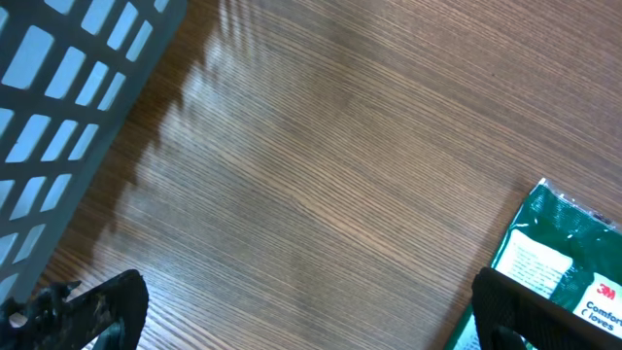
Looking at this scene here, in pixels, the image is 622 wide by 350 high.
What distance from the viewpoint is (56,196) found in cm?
21.5

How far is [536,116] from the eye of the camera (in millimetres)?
259

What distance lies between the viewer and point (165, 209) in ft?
0.836

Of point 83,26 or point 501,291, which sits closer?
point 501,291

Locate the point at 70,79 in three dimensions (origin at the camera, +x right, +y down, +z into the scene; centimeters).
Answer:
(-12.8, -5.1, 16.6)

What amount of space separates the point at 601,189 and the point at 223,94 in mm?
321

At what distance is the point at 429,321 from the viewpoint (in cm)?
25.7

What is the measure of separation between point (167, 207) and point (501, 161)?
27.5cm

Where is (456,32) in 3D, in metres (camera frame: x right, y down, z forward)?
(0.119, -0.118, 0.258)

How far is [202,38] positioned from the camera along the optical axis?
25.5 cm

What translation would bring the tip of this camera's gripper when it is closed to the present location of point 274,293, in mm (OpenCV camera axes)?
(-29, 61, 161)

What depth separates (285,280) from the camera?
25.6 centimetres

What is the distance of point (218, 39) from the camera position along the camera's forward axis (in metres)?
0.255

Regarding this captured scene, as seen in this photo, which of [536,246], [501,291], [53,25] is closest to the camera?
[501,291]

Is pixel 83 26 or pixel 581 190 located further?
pixel 581 190

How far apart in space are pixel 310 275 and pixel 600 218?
9.56 inches

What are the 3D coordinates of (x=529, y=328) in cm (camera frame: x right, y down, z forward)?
(4.9, 3.4, 7.0)

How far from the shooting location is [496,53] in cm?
25.8

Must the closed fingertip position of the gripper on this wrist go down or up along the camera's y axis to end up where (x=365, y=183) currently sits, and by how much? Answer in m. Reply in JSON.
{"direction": "up", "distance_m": 0.028}

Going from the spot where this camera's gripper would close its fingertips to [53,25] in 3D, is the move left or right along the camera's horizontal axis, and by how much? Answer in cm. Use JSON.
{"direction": "left", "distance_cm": 11.3}

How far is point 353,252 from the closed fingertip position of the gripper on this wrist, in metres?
0.167

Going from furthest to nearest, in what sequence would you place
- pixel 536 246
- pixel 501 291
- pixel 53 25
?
pixel 536 246 → pixel 53 25 → pixel 501 291

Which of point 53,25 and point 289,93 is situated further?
point 289,93

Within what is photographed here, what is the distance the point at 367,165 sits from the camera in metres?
0.256

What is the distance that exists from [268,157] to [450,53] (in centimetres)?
17.2

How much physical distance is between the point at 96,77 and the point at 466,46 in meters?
0.269

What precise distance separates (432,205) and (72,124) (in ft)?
0.851
